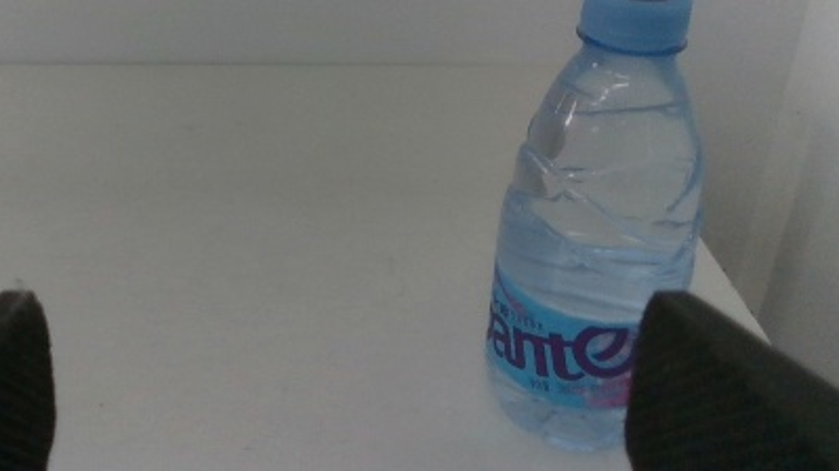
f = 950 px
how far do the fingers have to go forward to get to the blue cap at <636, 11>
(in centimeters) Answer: 16.7
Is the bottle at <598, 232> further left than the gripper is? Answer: no
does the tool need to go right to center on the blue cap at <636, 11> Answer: yes
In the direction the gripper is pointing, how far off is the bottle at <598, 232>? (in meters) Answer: 0.167
